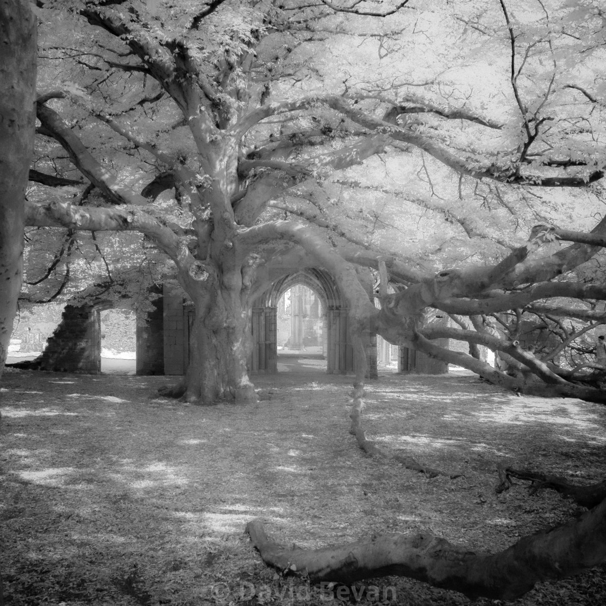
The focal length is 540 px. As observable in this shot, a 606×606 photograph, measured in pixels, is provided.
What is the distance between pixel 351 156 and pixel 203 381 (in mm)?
4974

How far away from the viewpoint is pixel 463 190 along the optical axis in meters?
11.7

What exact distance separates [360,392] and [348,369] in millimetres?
11427

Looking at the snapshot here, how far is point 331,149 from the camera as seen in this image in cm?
1136

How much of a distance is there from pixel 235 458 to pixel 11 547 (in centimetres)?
297

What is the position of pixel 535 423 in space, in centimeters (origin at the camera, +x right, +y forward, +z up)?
(385, 894, -199)

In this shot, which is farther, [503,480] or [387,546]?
[503,480]

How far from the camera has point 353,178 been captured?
11.1 m

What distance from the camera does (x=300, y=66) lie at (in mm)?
10227

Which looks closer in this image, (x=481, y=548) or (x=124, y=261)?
(x=481, y=548)

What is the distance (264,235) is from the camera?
9086mm

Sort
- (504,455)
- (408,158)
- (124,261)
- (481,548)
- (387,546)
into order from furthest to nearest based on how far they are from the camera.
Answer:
(124,261) → (408,158) → (504,455) → (481,548) → (387,546)

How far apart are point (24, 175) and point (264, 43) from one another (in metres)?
8.75

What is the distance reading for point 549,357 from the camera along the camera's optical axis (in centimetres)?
621

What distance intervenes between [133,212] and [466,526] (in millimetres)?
6430

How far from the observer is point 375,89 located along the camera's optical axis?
9344mm

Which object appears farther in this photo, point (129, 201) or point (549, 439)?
point (129, 201)

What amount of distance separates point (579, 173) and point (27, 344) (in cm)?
3238

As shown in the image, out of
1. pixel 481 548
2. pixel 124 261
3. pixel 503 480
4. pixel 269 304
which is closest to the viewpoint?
pixel 481 548

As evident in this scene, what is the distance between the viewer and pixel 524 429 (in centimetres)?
837

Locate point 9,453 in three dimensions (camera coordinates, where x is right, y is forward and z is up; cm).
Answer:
(-333, 612, -171)

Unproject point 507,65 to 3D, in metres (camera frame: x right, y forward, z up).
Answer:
(3.40, 8.96, 3.94)

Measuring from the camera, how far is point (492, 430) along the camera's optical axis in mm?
8258
